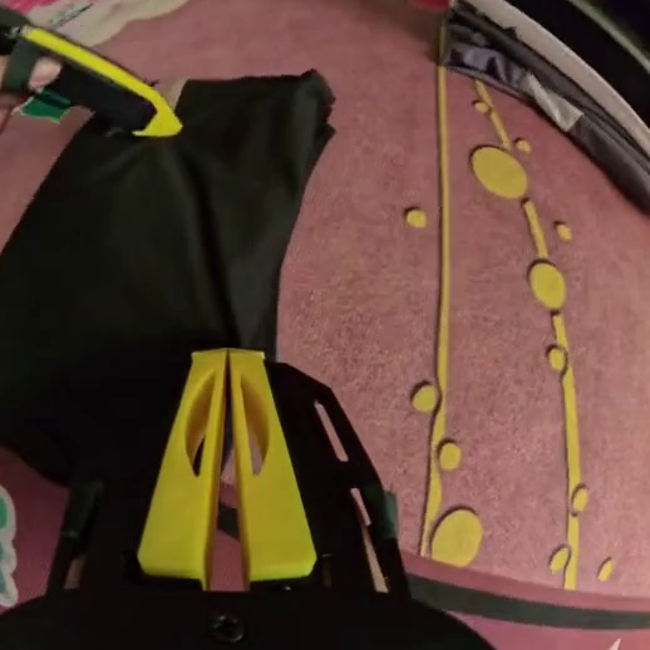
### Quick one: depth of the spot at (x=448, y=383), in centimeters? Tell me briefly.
The spot at (x=448, y=383) has a depth from the camera of 24 centimeters.

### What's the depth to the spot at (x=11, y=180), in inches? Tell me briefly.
The spot at (x=11, y=180) lies at roughly 11 inches from the camera.

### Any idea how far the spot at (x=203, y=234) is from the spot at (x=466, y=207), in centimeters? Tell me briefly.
As the crow flies, the spot at (x=203, y=234) to the spot at (x=466, y=207) is 21 centimeters.

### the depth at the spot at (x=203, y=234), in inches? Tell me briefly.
The depth of the spot at (x=203, y=234) is 9 inches.

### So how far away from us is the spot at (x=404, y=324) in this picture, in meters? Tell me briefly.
The estimated depth of the spot at (x=404, y=324) from the camera is 0.25 meters.

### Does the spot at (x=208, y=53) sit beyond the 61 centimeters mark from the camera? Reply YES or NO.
NO

